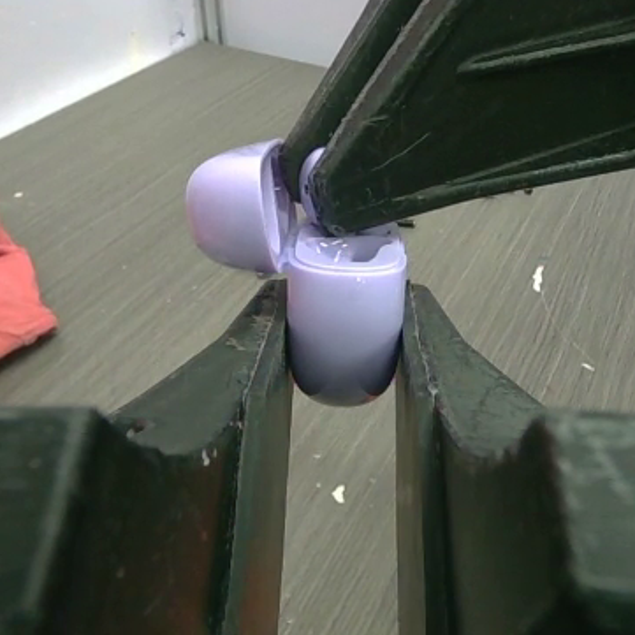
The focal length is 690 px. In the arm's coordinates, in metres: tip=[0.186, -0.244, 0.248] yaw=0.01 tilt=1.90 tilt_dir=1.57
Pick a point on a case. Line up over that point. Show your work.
Case: pixel (343, 331)
Going straight down, the gripper lands at: (338, 297)
Offset right in the picture ≈ 0.002 m
Offset up in the picture ≈ -0.034 m
Picture right, in the arm's axes = (cos(yaw), sin(yaw)) = (cos(0.01), sin(0.01)) = (1.000, 0.010)
Picture up, in the arm's axes = (-sin(yaw), cos(yaw)) = (-0.010, 1.000)
Move = offset right × picture right + offset up × picture up = 0.002 × (1.000, 0.010) + (-0.034) × (-0.010, 1.000) = (0.002, -0.034) m
Target = tip + move = (0.186, -0.244) + (0.002, -0.034) = (0.188, -0.278) m
Distance to move = √(0.002² + (-0.034)²) = 0.034 m
Lined up to begin with (within 0.02 m)? 0.034 ≥ 0.02, so no
